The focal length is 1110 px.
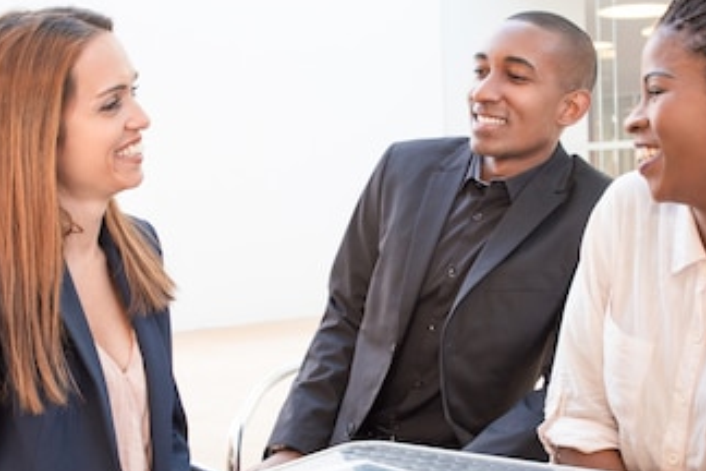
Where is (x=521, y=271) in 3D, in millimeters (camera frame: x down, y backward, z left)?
(72, -2216, -340)

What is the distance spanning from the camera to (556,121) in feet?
8.08

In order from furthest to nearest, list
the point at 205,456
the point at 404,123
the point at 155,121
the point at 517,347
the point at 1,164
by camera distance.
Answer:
the point at 404,123
the point at 155,121
the point at 205,456
the point at 517,347
the point at 1,164

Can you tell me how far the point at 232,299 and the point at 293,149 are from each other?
4.86ft

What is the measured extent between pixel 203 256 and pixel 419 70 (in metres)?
3.06

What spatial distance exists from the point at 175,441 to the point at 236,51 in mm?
8161

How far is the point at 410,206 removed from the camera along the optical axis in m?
2.45

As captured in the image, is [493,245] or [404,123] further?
[404,123]

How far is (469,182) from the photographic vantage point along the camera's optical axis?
245 cm

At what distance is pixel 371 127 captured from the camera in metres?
10.7

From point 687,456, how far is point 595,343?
0.75 ft

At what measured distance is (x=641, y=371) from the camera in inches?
61.1

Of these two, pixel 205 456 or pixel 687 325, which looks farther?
pixel 205 456

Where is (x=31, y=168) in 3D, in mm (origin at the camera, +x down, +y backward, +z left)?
(-100, -1725, 489)

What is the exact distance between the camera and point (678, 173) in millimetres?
1542

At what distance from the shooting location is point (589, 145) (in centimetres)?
1049

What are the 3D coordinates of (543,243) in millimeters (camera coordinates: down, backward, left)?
(16, -2252, -390)

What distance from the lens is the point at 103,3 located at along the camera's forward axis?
29.8 ft

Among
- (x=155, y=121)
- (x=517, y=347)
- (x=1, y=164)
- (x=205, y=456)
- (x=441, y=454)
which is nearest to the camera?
(x=441, y=454)

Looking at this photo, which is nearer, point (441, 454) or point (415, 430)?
point (441, 454)

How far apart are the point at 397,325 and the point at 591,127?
27.9ft

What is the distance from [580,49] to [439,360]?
80 centimetres

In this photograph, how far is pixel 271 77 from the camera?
1000 cm
